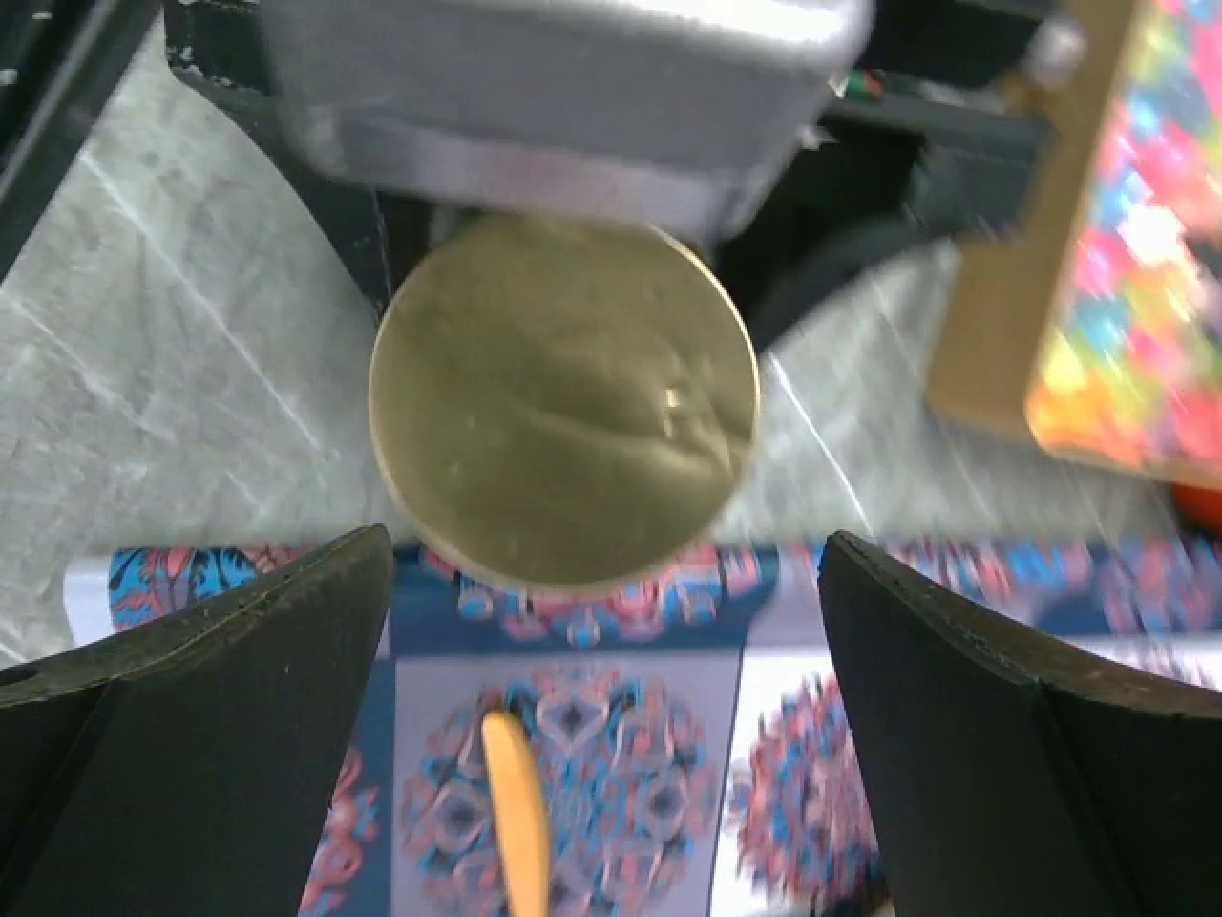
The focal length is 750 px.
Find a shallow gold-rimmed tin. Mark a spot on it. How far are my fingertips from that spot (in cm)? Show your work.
Where the fingertips would meet: at (599, 547), depth ≈ 14.9 cm
Shallow gold-rimmed tin: at (566, 373), depth ≈ 15.4 cm
Forward = object depth - fingertip depth = 15.4 - 14.9 = 0.5 cm
Right of the fingertips ≈ -0.7 cm
Down from the fingertips ≈ -3.5 cm
Total distance = √(forward² + right² + down²) = √(0.5² + (-0.7)² + (-3.5)²) = 3.6 cm
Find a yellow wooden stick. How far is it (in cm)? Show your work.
Location: (520, 812)
Edges: (493, 817), (544, 809)
Span in the image = √((544 - 493)² + (817 - 809)²) = 52 px
Actual span ≈ 1.7 cm
Distance from the camera = focal length · actual span / span in the image = 750 · 1.7 / 52 = 24.5 cm
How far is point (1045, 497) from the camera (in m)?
0.272
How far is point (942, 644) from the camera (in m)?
0.089
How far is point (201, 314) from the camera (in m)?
0.200
